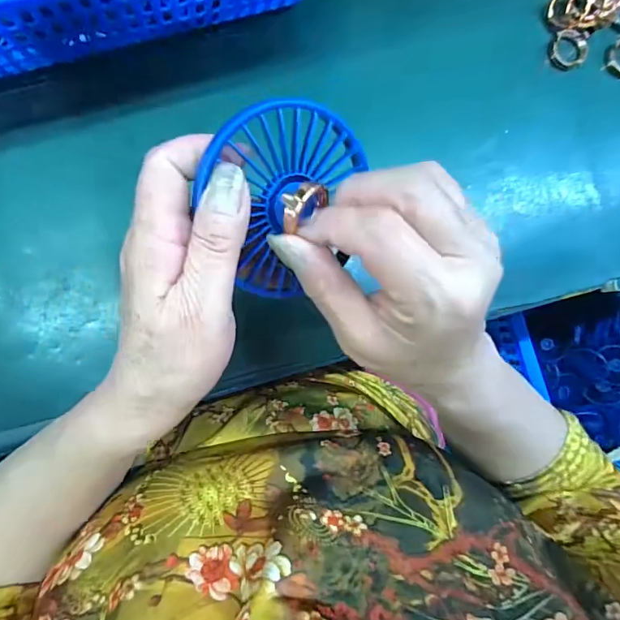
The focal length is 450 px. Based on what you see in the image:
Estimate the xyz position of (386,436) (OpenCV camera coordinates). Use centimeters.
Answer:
(4.6, 7.9, 28.4)

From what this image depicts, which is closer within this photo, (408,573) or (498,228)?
(408,573)

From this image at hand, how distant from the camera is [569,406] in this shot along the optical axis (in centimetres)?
112.1

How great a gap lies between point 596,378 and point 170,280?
3.759 ft

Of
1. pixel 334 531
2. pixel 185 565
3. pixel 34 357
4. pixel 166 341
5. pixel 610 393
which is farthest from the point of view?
pixel 610 393

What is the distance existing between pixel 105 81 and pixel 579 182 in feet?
1.199

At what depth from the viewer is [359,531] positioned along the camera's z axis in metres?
0.224

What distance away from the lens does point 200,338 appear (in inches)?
7.06

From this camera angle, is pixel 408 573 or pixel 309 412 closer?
pixel 408 573

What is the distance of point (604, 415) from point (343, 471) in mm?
1087

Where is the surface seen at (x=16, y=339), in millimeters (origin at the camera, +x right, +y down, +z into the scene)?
(-198, 20, 289)

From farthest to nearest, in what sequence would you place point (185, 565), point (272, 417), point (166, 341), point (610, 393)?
point (610, 393) > point (272, 417) > point (185, 565) > point (166, 341)

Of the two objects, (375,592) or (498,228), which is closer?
(375,592)

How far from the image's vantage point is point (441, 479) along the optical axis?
0.254 metres

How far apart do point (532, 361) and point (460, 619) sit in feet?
2.000

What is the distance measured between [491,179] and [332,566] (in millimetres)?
284

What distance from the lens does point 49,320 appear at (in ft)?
0.973

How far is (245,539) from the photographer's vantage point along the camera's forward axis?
0.217 meters

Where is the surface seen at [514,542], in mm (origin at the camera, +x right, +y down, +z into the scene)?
(94, 109, 218)

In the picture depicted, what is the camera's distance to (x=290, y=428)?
1.120ft

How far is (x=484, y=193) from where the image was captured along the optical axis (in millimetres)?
349

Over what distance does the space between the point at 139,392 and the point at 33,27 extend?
0.220 metres

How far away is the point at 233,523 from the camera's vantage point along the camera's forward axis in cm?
22.6
